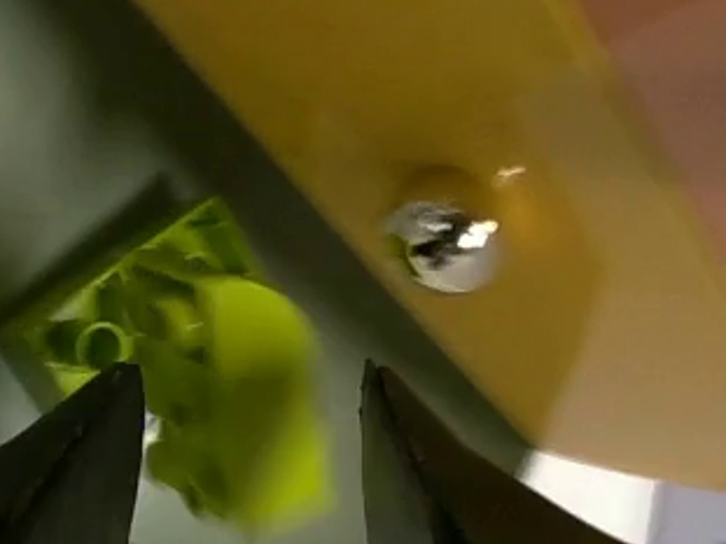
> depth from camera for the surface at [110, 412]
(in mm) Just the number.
126
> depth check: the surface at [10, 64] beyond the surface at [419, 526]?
yes
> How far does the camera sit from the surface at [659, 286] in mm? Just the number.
172
